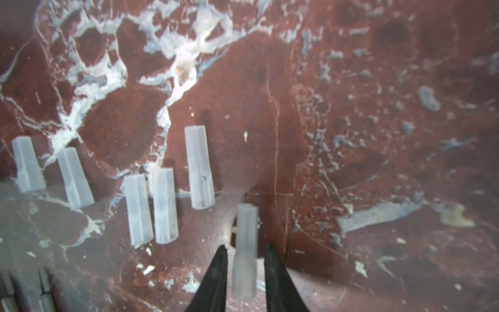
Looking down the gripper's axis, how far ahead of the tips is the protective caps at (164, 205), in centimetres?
1.6 centimetres
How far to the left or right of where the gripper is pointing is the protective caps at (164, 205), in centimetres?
Left: 4.8 centimetres
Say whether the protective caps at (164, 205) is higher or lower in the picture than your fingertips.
Higher
